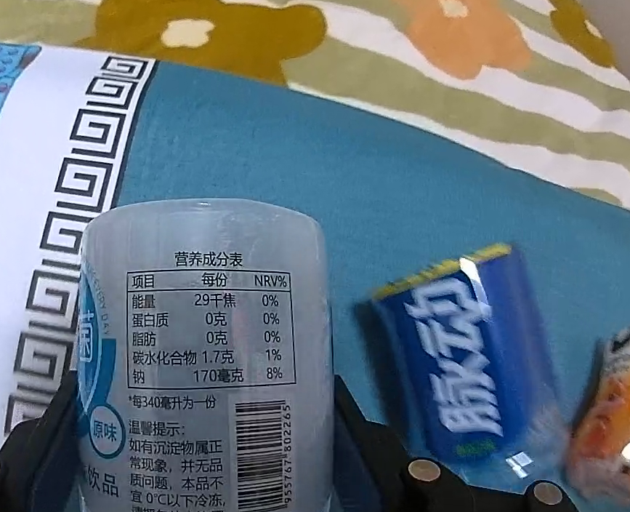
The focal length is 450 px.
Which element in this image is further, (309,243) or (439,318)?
(439,318)

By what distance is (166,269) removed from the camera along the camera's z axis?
0.076m

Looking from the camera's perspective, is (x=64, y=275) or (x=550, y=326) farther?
(x=550, y=326)

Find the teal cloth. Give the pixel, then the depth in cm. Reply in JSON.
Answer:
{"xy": [355, 186], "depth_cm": 20.4}

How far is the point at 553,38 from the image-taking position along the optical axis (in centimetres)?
64.6

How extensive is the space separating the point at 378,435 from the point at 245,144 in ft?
0.461

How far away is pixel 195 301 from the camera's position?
0.076m

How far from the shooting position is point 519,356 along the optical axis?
136 millimetres

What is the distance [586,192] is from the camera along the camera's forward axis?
53.2 cm

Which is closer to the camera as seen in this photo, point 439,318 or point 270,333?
point 270,333

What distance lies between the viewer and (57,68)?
6.81 inches

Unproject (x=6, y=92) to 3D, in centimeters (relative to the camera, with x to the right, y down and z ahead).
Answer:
(-13.5, -7.7, 15.9)

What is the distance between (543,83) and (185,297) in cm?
68.7

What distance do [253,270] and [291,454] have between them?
36mm

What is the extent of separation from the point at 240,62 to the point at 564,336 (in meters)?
0.365

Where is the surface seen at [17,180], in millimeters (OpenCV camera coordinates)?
(-119, -33, 152)

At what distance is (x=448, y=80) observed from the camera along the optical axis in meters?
0.521

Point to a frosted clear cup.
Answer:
(210,382)

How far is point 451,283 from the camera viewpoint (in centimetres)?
13.8
